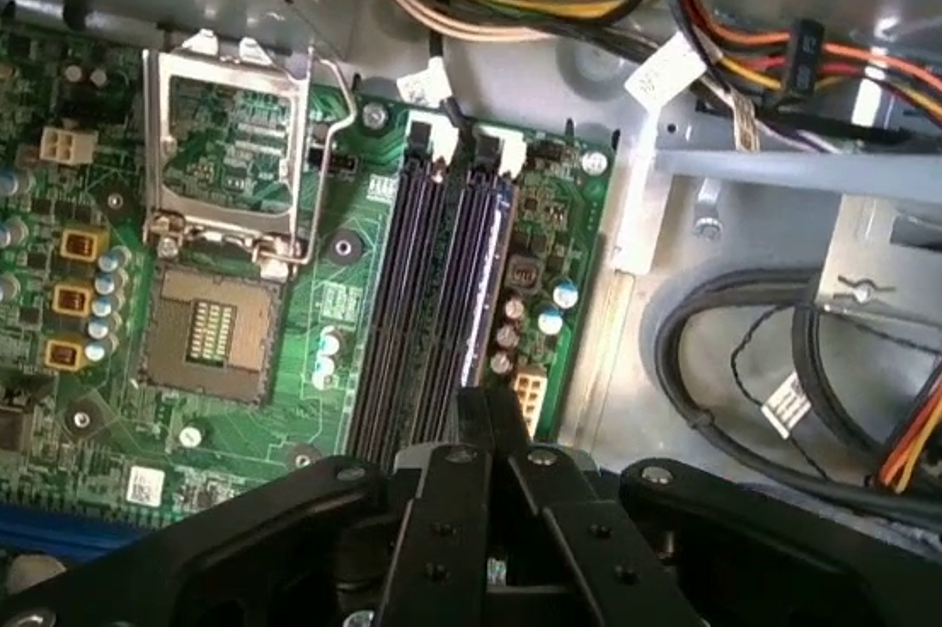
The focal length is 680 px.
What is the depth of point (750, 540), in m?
0.09
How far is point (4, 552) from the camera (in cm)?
22.8
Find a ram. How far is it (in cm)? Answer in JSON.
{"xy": [493, 278], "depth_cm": 21.2}
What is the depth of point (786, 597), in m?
0.09
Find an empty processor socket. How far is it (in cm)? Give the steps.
Position in the image: (208, 331)
Edges: (148, 324), (276, 345)
Size in the image = √((276 − 148)² + (345 − 324)²) = 130 px
Real size ≈ 4.2 cm
Distance from the camera = focal length × real size ÷ size in the image = 680 × 4.2 ÷ 130 = 22.0 cm
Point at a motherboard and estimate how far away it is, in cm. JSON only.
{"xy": [338, 254], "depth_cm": 22.0}
